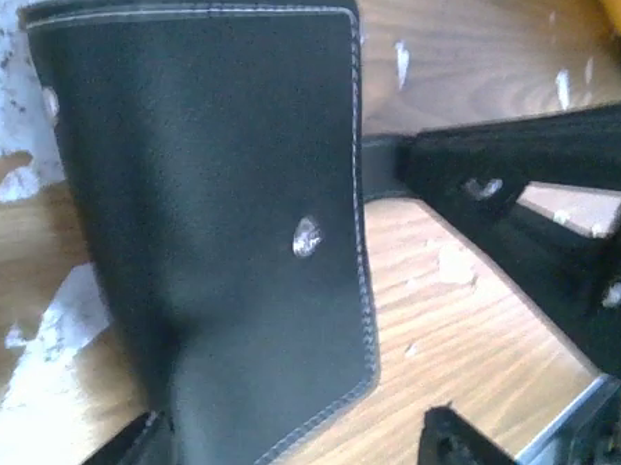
estimated depth of pixel <501, 4> - 214 millimeters.
distance pixel <128, 26> to pixel <444, 121> - 131 millimeters.
lens-to-pixel <444, 121> distance - 198 millimeters.
